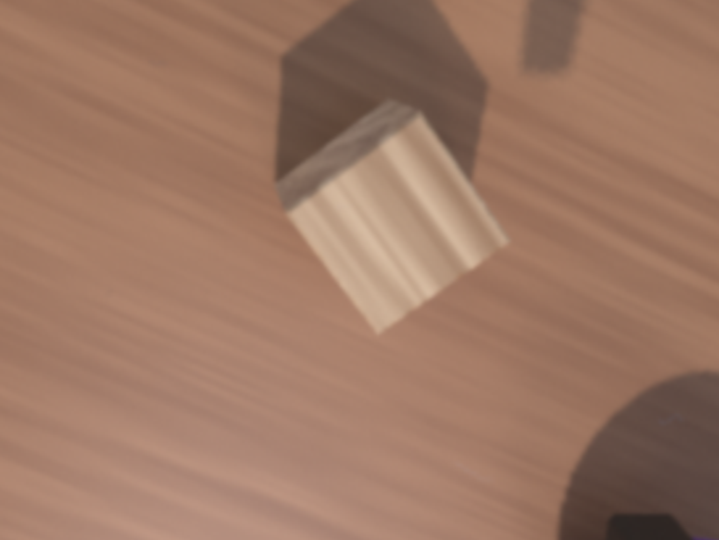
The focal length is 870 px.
**Can you tell if the spot at column 649, row 304 is more than 0.3 m away from the camera?
a: Yes
b: No**
b

**Between the block at pixel column 391, row 214 and the spot at column 161, row 325, what's closest to the camera?
a: the block at pixel column 391, row 214
b: the spot at column 161, row 325**
a

**From this vantage point, how far off is the spot at column 583, row 393?
a: 0.207 m
b: 0.448 m
c: 0.304 m**
a

**What depth would a depth sensor at the camera report for the spot at column 501, row 82?
a: 0.301 m
b: 0.185 m**
b

**does the spot at column 346, row 501 sit further than 0.5 m away from the lens
a: No
b: Yes**
a

**camera to the spot at column 246, row 517 distance pls
a: 0.202 m
b: 0.127 m**
a

**how far is it the spot at column 346, row 501 to the block at pixel column 391, row 214
a: 0.196 m
b: 0.079 m
c: 0.125 m**
b

